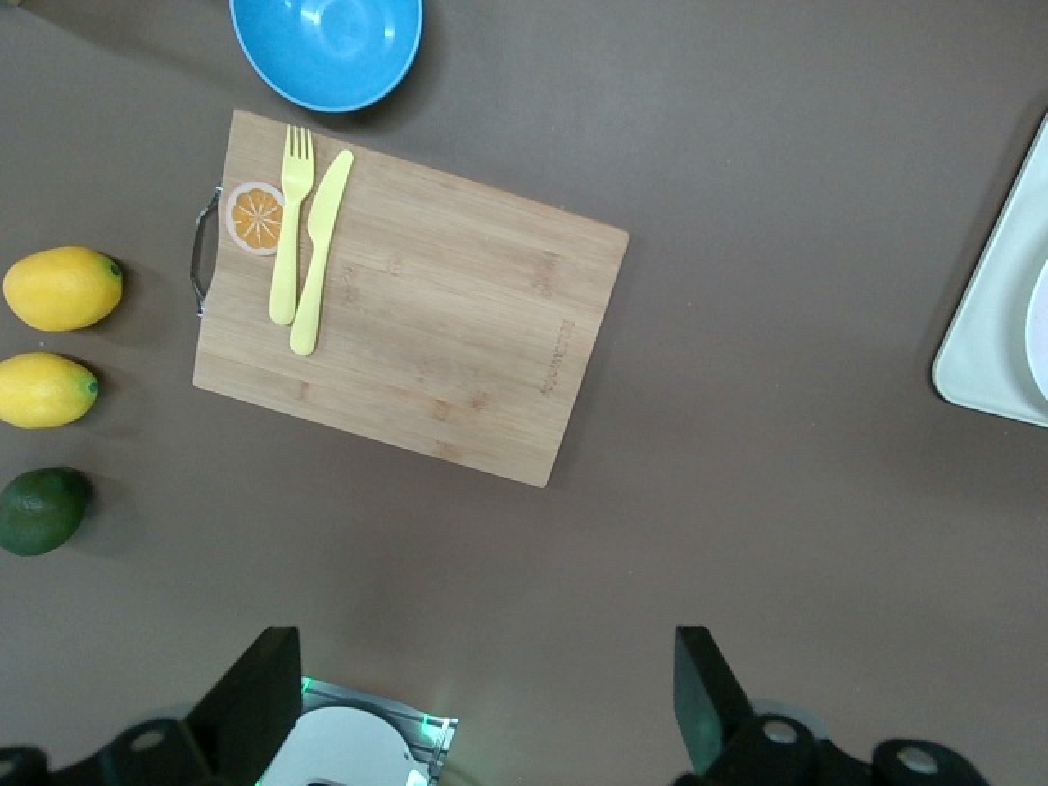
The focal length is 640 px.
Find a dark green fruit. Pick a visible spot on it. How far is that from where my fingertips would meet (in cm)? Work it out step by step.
Where the fingertips would meet: pixel (489, 640), depth ~ 16.4 cm
Dark green fruit: pixel (45, 500), depth ~ 55.2 cm
Ahead = object depth - fingertip depth = 55.2 - 16.4 = 38.8 cm
Right of the fingertips ~ -41.5 cm
Down from the fingertips ~ 2.6 cm
Straight-line distance = sqrt(ahead**2 + right**2 + down**2) = sqrt(38.8**2 + (-41.5)**2 + 2.6**2) = 56.9 cm
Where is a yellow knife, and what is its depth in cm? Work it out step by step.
Pixel: (329, 195)
Opposite edges: (297, 352), (337, 156)
Size in the image = sqrt((337 - 297)**2 + (352 - 156)**2) = 200 px
Physical size ~ 16.6 cm
Depth = focal length * physical size / size in the image = 640 * 16.6 / 200 = 53.1 cm
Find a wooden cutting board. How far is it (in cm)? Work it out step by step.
Pixel: (467, 290)
Opposite edges: (218, 248), (588, 359)
Size in the image = sqrt((588 - 218)**2 + (359 - 248)**2) = 386 px
Physical size ~ 32.5 cm
Depth = focal length * physical size / size in the image = 640 * 32.5 / 386 = 53.9 cm
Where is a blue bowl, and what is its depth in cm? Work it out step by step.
Pixel: (333, 56)
Opposite edges: (248, 56), (415, 56)
Size in the image = 415 - 248 = 167 px
Physical size ~ 12.0 cm
Depth = focal length * physical size / size in the image = 640 * 12.0 / 167 = 46.0 cm
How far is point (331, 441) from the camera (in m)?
0.587
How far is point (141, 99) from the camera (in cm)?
50.8
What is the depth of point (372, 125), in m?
0.510
